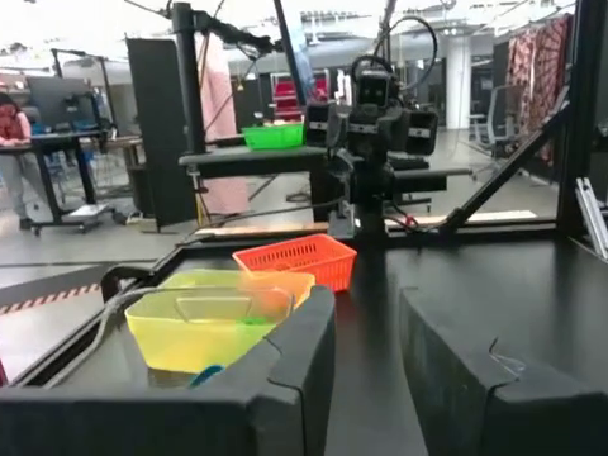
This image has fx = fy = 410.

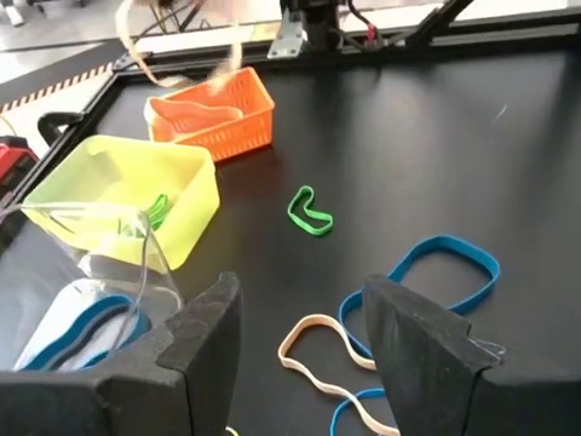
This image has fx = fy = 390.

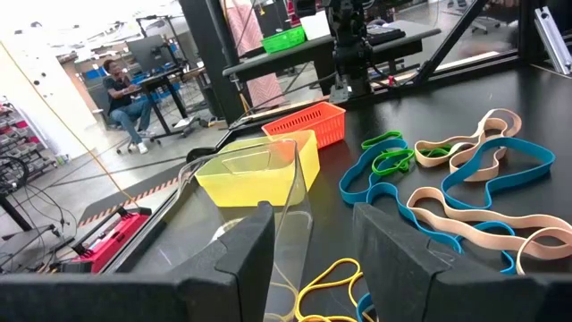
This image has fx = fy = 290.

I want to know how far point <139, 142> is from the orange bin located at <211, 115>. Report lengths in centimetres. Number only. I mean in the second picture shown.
12

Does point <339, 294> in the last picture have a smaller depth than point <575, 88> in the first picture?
Yes.

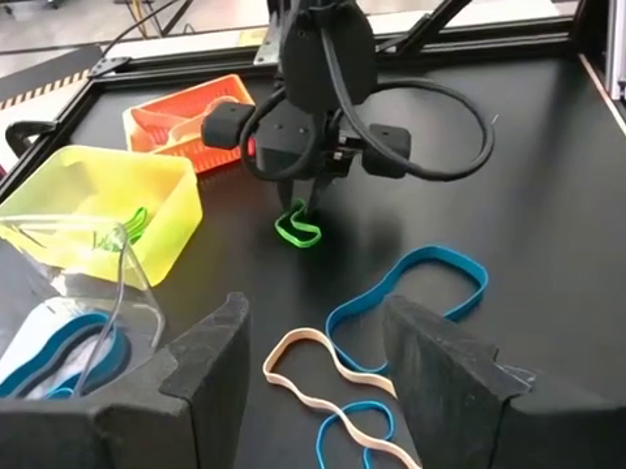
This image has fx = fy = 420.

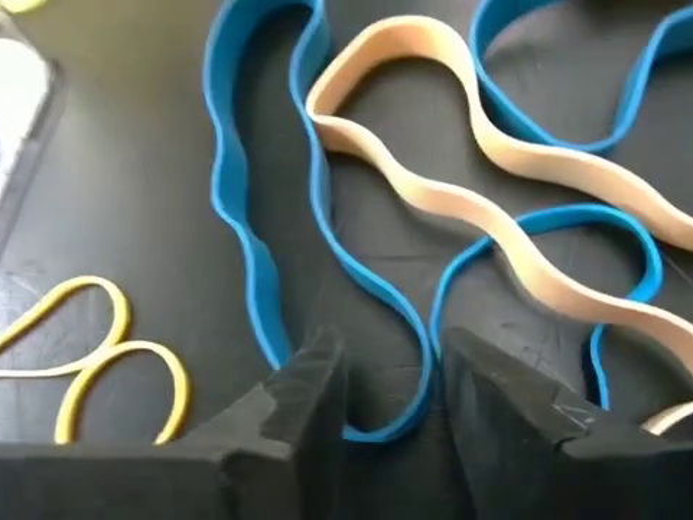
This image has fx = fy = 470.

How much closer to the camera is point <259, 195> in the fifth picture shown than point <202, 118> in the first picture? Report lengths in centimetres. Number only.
104

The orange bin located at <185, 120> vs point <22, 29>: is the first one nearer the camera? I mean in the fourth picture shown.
Yes.

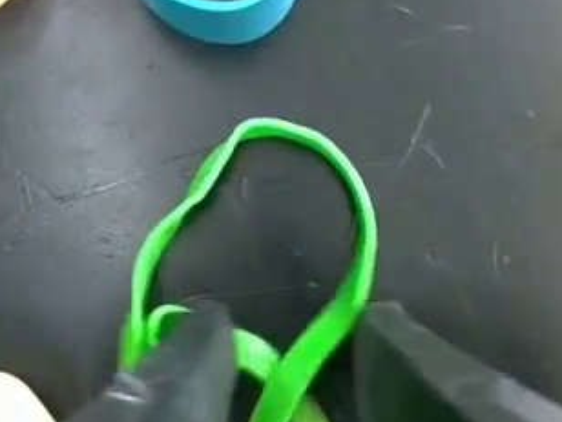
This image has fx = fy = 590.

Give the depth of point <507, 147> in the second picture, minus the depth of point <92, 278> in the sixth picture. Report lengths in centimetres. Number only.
32

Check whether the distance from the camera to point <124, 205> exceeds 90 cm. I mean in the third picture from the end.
No.

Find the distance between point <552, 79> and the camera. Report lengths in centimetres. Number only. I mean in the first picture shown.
379

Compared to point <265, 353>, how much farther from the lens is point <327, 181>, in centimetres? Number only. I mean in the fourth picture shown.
7

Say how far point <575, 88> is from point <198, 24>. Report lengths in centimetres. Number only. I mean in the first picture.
94

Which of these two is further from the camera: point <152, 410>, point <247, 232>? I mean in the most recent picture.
point <247, 232>

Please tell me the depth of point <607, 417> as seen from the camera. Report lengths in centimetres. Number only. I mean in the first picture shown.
3

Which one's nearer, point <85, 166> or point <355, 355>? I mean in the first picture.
point <355, 355>

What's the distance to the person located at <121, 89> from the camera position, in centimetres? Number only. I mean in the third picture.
419

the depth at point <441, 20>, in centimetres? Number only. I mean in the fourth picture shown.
56

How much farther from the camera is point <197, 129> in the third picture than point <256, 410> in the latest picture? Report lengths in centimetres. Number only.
448

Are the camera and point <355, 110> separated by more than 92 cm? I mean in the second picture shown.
No.

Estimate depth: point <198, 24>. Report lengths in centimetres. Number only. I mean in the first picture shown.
114

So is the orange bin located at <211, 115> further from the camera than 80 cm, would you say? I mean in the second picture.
No.

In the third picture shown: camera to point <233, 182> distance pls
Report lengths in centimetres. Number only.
43

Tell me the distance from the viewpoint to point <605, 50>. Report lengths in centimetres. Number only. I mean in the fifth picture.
14

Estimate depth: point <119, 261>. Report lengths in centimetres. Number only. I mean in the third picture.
42

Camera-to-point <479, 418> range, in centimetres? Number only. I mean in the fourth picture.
6

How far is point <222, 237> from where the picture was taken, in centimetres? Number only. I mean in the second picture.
41

